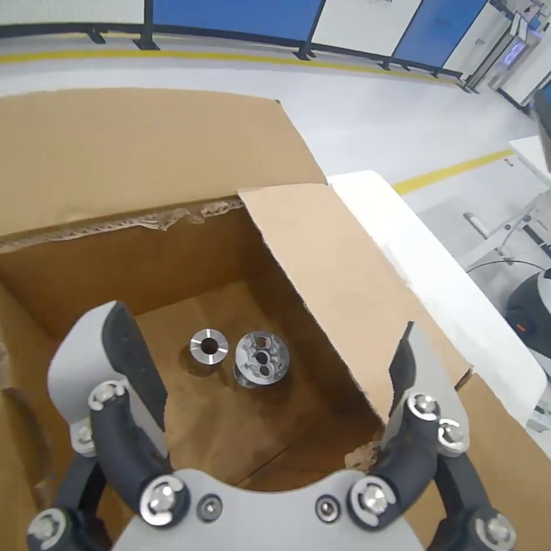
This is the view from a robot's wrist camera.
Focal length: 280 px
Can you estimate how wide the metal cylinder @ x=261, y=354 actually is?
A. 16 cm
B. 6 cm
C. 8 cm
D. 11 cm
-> B.
